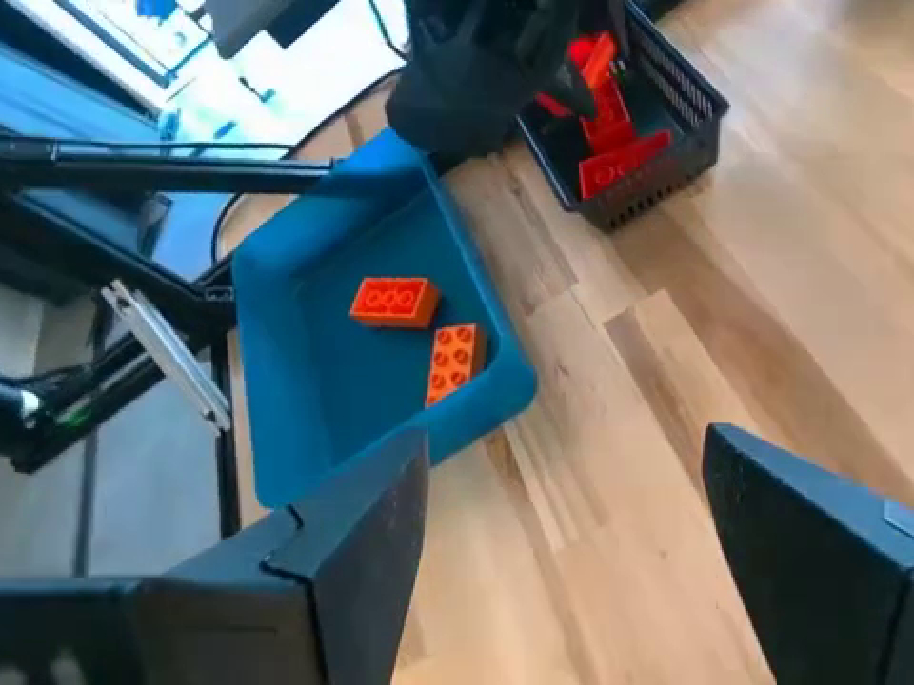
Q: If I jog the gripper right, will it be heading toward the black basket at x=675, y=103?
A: yes
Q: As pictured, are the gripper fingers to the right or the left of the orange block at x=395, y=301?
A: right
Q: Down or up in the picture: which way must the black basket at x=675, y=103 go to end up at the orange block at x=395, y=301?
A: down
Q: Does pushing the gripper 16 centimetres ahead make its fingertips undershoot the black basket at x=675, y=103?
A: yes
